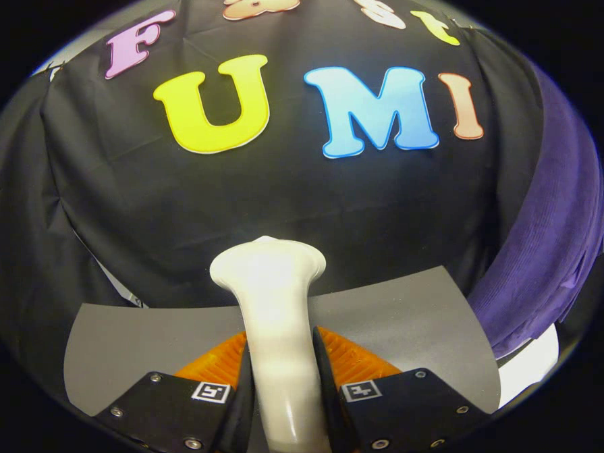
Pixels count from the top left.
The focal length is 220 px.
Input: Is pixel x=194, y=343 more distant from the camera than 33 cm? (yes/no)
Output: No
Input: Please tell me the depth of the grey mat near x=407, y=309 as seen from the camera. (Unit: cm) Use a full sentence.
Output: The camera sees the grey mat near x=407, y=309 at a depth of 19.3 cm.
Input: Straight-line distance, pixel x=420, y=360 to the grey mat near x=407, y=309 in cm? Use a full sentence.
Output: The actual distance between pixel x=420, y=360 and the grey mat near x=407, y=309 is close to 6.4 cm.
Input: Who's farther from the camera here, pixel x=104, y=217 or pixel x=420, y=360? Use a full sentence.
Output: Between pixel x=104, y=217 and pixel x=420, y=360, the more distant from the lens is pixel x=104, y=217.
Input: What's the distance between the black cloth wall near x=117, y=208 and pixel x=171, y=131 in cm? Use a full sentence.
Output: The 3D distance between the black cloth wall near x=117, y=208 and pixel x=171, y=131 comes to 31.7 cm.
